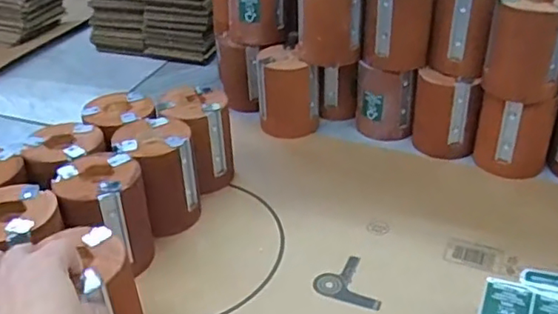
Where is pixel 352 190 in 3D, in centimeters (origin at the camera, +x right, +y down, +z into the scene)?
(8.7, 4.0, 69.8)

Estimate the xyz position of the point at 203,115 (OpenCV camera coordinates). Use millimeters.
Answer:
(-81, -44, 627)

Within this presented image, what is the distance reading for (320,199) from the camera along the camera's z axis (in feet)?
2.231

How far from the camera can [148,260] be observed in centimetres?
57.3

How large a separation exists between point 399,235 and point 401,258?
3.6cm

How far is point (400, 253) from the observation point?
22.80 inches

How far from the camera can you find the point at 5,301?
34.1cm

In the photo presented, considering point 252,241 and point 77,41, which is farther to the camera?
point 77,41

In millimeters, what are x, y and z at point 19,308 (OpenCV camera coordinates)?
(-147, 86, 334)

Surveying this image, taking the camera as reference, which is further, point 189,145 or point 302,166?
point 302,166

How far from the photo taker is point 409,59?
0.707 m

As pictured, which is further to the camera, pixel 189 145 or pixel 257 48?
pixel 257 48

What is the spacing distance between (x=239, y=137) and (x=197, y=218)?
16.7cm

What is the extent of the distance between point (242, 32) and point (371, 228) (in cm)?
32.4

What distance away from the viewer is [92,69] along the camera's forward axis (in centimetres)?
97.8

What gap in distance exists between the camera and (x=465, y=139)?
2.287 feet

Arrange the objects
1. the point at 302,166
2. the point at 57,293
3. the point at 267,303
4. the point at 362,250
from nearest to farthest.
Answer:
the point at 57,293 → the point at 267,303 → the point at 362,250 → the point at 302,166

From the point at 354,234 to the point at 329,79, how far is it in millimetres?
252

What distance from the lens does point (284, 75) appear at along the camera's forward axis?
72.9cm

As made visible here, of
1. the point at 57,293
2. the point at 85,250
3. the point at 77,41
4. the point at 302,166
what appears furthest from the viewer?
the point at 77,41

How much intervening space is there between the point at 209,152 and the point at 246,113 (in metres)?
0.178

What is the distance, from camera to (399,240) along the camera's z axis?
59.6cm

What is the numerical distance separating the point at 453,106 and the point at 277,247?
26.8 cm
